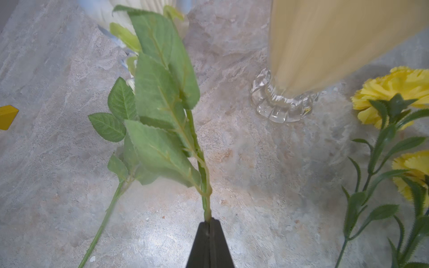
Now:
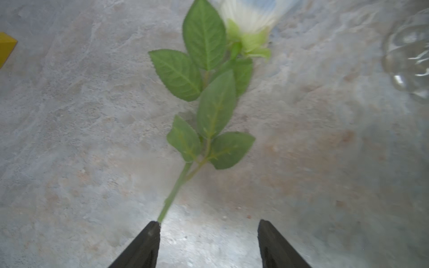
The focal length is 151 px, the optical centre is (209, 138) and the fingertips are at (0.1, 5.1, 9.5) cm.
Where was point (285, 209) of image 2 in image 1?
[187, 209]
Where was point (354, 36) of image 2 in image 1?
[231, 84]
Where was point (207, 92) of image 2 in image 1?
[127, 135]
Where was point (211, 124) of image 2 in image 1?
[133, 155]
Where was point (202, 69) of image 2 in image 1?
[123, 121]
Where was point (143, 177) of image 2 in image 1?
[95, 195]
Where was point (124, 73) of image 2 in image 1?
[85, 124]
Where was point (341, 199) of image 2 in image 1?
[224, 199]
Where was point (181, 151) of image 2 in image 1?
[117, 175]
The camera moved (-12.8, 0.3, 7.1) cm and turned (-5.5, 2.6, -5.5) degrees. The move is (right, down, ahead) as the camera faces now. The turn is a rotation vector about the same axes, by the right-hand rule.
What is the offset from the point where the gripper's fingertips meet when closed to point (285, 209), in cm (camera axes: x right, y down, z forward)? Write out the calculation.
Match in image 1: (187, 209)
Lens distortion: small
Without the rotation = (187, 209) rotated by (5.5, -2.6, 5.5) degrees = (175, 190)
Parallax in x = 175 - 285 = -110 px
Pixels from centre = 175 - 209 = -34 px
Depth = (focal length * move right - pixels from centre * move ahead) / parallax = (151 * (-12.8) - (-34) * 7.1) / (-110) = (-1932.8 - (-241.4)) / (-110) = -1691.4 / (-110) = 15.4 cm
Right of the camera ~ 7.8 cm
Down from the camera ~ 6.8 cm
From the fingertips = (right, down, depth) - fingertips = (7.8, 6.8, 15.4) - (0.1, 5.1, 9.5) = (7.7, 1.7, 5.9) cm
Between the fingers? no
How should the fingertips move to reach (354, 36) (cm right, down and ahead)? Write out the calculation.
Match in image 1: (231, 84)
Lens distortion: small
Without the rotation = (231, 84) rotated by (5.5, -2.6, 5.5) degrees = (231, 70)
Parallax in x = 231 - 354 = -123 px
Pixels from centre = 231 - 209 = 22 px
Depth = (focal length * move right - pixels from centre * move ahead) / parallax = (151 * (-12.8) - 22 * 7.1) / (-123) = (-1932.8 - 156.2) / (-123) = -2089 / (-123) = 17.0 cm
Right of the camera ~ 16.4 cm
Down from the camera ~ -10.8 cm
From the fingertips = (right, down, depth) - fingertips = (16.4, -10.8, 17.0) - (0.1, 5.1, 9.5) = (16.3, -15.9, 7.5) cm
Between the fingers? no
